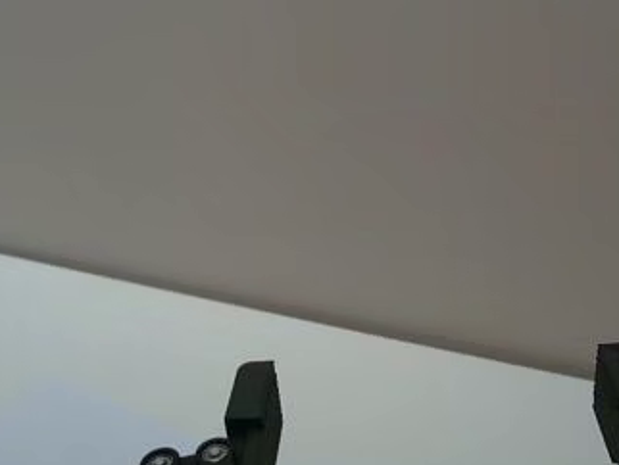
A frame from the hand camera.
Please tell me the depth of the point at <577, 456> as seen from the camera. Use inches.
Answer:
15.3 inches.
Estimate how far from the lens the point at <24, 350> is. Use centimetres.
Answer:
48.6 centimetres.
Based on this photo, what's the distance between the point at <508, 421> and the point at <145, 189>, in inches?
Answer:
10.6 inches.
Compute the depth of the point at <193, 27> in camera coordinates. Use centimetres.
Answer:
43.1 centimetres.
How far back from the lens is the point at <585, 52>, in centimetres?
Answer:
34.8 centimetres.
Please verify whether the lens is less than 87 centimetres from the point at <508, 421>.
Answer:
Yes.
